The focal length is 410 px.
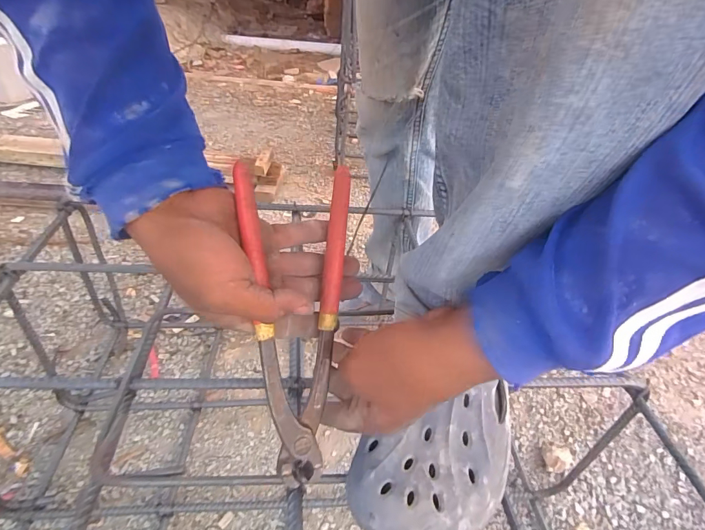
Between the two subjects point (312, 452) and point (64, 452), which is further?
point (64, 452)

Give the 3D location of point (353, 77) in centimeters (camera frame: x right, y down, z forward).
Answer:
(0.3, -54.6, 118.6)

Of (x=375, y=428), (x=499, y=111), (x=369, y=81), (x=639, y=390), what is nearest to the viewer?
(x=499, y=111)

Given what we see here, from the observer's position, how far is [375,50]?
0.49 meters

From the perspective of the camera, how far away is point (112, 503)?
0.53 m

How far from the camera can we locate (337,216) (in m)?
0.30

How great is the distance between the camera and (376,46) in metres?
0.49

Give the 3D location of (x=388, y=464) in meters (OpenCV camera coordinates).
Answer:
(0.025, 0.137, 0.279)

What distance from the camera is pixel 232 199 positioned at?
27.3 centimetres

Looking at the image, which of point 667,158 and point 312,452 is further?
point 312,452

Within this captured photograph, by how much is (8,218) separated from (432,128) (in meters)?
1.10

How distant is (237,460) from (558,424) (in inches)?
20.61

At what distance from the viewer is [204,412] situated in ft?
2.10

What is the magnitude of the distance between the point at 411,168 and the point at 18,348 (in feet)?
2.41

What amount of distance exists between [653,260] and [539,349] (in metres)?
0.06

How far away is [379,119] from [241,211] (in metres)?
0.36

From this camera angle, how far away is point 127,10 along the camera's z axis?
0.23 metres

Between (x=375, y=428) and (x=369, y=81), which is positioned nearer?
(x=375, y=428)

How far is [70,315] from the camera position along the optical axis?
78.4 cm

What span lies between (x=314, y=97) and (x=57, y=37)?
2024mm

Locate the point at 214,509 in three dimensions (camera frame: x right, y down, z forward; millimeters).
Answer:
(-180, 319, 533)

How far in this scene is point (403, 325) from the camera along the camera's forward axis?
0.825 feet

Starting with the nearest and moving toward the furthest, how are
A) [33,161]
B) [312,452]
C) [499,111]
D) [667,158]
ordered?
[667,158] → [499,111] → [312,452] → [33,161]
